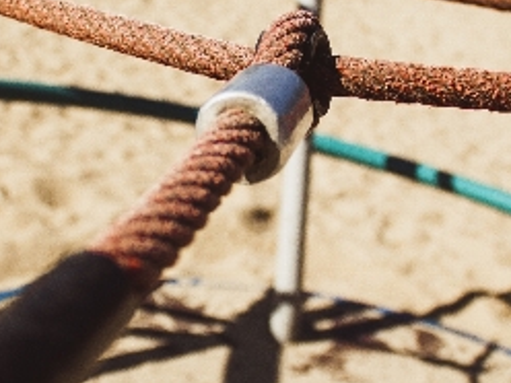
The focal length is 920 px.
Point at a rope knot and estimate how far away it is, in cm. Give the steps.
Position in the image: (301, 54)
Edge pixels: (279, 19), (328, 110)
Size in the image = √((328 - 279)² + (110 - 19)²) = 103 px
Actual size ≈ 4.1 cm
Depth = focal length · actual size / size in the image = 920 · 4.1 / 103 = 36.6 cm
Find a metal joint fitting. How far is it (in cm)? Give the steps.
Position in the image: (268, 110)
Edge pixels: (242, 73), (289, 157)
Size in the image = √((289 - 242)² + (157 - 73)²) = 96 px
Actual size ≈ 3.4 cm
Depth = focal length · actual size / size in the image = 920 · 3.4 / 96 = 32.6 cm
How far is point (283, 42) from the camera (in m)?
0.359
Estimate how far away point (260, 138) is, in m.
0.319
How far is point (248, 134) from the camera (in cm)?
31.5
